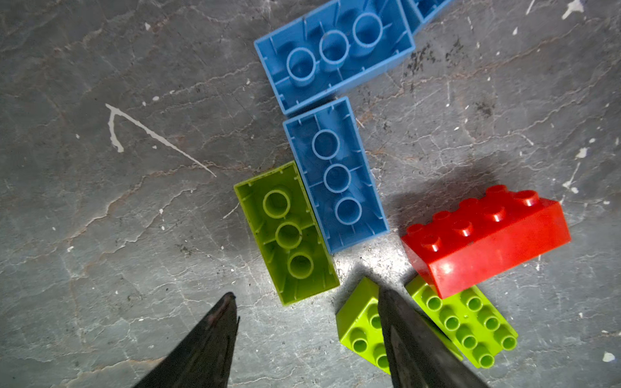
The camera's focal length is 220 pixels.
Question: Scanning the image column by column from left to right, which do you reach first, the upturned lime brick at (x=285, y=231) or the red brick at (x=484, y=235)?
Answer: the upturned lime brick

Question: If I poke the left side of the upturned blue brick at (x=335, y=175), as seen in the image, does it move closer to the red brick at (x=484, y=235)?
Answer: yes

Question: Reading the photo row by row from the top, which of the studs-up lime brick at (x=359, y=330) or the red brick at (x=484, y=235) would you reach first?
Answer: the red brick

